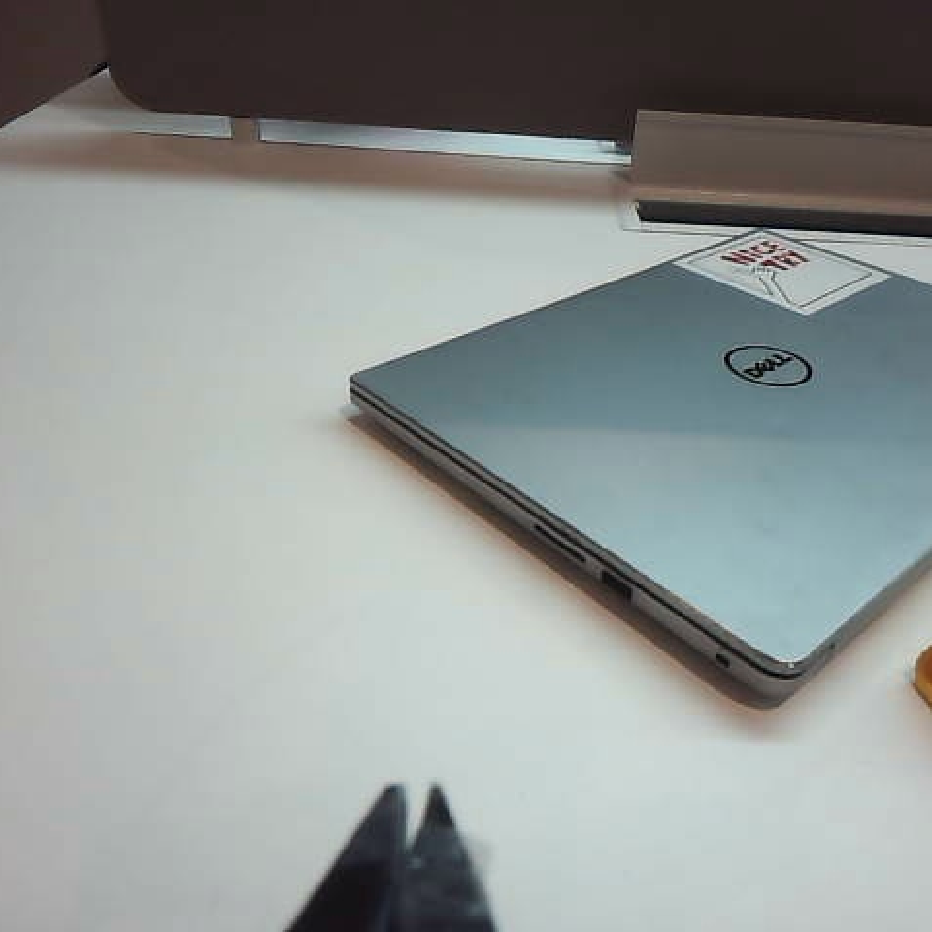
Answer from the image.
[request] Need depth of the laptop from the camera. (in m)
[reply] 0.368 meters
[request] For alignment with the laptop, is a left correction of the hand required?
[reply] no
